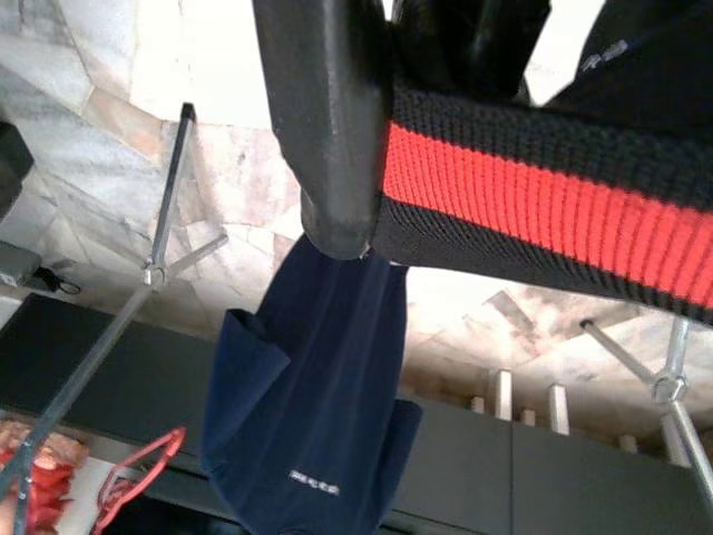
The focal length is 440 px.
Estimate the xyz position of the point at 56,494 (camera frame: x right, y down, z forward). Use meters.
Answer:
(-0.830, 0.603, 1.231)

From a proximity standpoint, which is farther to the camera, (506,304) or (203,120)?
(506,304)

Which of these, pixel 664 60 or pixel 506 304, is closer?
pixel 664 60

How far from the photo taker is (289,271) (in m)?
0.722

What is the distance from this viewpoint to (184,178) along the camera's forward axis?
111.8cm

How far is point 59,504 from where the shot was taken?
1.222 meters

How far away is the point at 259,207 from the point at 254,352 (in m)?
0.628

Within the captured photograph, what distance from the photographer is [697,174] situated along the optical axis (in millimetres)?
70

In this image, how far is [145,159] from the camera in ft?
3.606

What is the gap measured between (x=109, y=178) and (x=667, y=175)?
1.343 m

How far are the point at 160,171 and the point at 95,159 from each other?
18.4 cm

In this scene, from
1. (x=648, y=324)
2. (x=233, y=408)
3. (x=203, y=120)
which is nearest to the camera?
(x=233, y=408)

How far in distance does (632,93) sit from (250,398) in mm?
548

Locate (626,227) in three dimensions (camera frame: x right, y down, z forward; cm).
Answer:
(5.0, -0.9, 8.2)

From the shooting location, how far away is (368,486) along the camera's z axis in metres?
0.722

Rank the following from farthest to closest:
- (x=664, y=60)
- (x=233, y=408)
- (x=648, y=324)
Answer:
(x=648, y=324), (x=233, y=408), (x=664, y=60)

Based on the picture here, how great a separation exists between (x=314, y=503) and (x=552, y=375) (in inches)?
43.15

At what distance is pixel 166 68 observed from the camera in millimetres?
887

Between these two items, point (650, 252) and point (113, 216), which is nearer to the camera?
point (650, 252)

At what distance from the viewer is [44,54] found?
3.039ft

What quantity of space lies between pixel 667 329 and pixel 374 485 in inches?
36.40

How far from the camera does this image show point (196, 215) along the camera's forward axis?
121.9 centimetres

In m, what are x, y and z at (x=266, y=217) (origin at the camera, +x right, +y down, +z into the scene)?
(-0.231, -0.153, 1.160)
